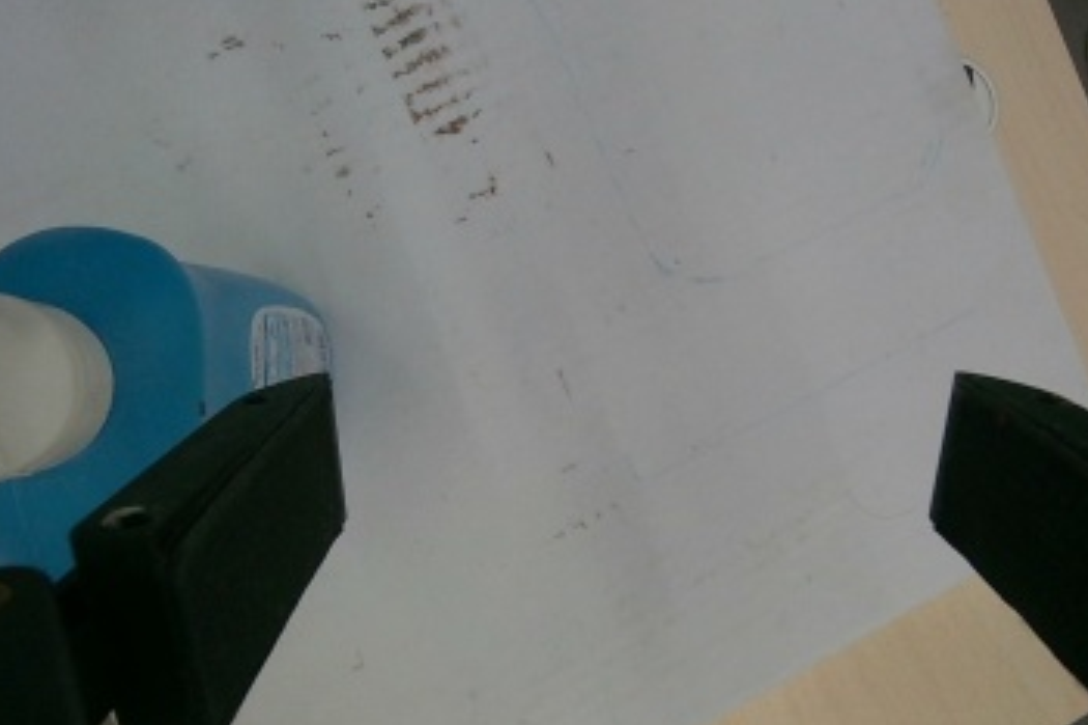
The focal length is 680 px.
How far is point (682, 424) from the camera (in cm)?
33.1
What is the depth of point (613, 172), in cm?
32.8
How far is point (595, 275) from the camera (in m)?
0.326
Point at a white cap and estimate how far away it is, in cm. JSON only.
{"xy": [13, 371], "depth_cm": 11.1}
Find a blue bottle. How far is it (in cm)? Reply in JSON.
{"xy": [206, 334], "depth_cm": 15.4}
